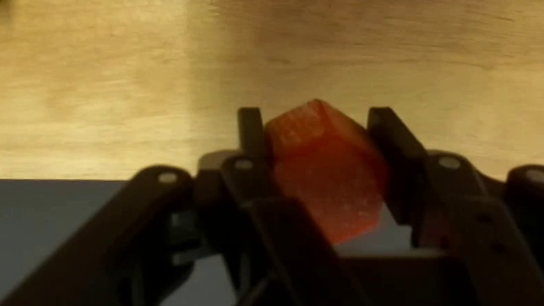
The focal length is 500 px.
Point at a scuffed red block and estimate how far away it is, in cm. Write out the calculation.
Location: (330, 182)
Endpoints: (280, 115), (378, 220)
Span in pixels = √((378 − 280)² + (220 − 115)²) = 144 px
True span ≈ 4.3 cm
Distance from the camera = focal length × true span ÷ span in pixels = 500 × 4.3 ÷ 144 = 14.9 cm
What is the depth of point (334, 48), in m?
0.258
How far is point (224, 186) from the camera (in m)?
0.119
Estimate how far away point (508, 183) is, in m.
0.124
